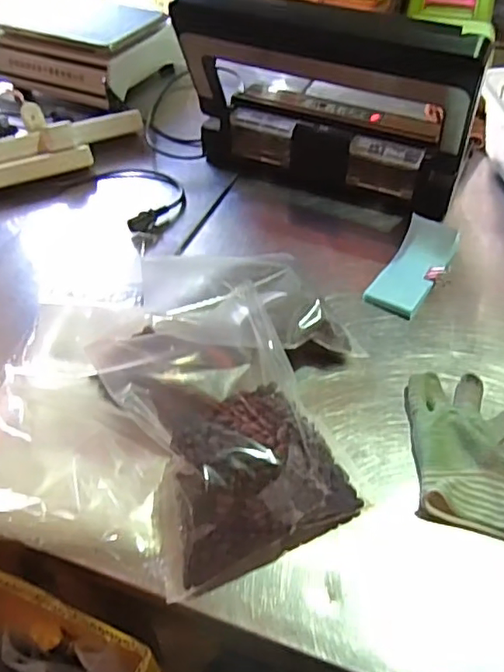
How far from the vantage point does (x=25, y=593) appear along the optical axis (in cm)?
48.7

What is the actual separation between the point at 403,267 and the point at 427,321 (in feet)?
0.295

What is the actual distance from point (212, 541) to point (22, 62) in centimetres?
93.8

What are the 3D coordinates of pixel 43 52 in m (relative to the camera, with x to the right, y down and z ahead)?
(-0.358, -0.490, 1.000)

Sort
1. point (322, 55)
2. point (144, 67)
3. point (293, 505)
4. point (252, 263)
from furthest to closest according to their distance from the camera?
point (144, 67) > point (322, 55) > point (252, 263) > point (293, 505)

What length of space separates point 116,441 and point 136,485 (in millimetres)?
45

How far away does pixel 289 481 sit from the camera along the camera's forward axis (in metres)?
0.458

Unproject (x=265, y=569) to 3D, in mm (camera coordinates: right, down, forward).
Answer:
(12, 191, 470)

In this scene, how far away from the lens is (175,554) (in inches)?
18.16

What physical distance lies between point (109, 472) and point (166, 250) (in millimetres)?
322

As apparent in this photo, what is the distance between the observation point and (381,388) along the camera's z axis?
59.8 cm

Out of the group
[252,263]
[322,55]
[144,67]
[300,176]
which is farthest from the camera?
[144,67]

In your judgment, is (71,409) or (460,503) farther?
(71,409)

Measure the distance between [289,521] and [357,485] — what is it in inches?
3.20

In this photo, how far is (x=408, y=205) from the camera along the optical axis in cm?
79.9

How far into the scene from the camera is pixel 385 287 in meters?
0.688

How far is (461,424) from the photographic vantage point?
533 millimetres

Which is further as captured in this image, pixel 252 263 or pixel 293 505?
pixel 252 263

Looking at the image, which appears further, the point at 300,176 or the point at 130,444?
the point at 300,176

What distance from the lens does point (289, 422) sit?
18.95 inches

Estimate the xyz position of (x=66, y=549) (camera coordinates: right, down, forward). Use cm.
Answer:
(-14.9, 17.2, 46.9)

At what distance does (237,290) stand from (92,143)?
47.4 cm

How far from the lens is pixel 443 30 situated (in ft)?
2.000
